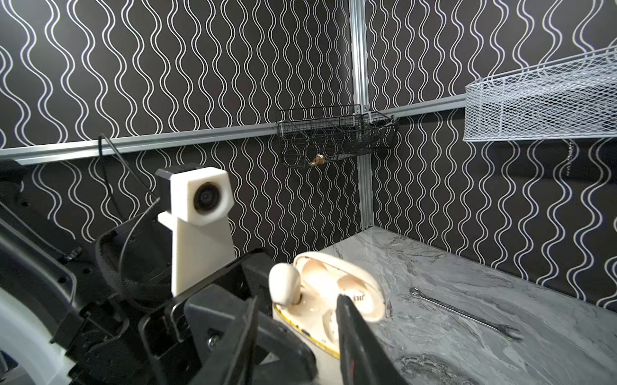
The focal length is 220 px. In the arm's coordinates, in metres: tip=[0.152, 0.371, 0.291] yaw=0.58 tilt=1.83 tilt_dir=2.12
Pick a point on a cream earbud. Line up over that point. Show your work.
Cream earbud: at (283, 278)
Spot straight below the gripper: (298, 341)
Error right in the image ≈ -0.004 m
Error up in the image ≈ 0.009 m
Image right, in the arm's axes = (cos(yaw), sin(yaw)) = (cos(0.58), sin(0.58)) = (0.836, 0.548)
Image up, in the arm's axes = (-sin(yaw), cos(yaw)) = (-0.548, 0.836)
Move = error right * image right + error up * image up = -0.004 * (0.836, 0.548) + 0.009 * (-0.548, 0.836) = (-0.008, 0.005) m
New position = tip + move = (0.152, 0.371) + (-0.008, 0.005) = (0.144, 0.376) m
Distance to move = sqrt((-0.008)^2 + 0.005^2) = 0.009 m
Lined up already (within 0.02 m)? 0.009 < 0.02, so yes
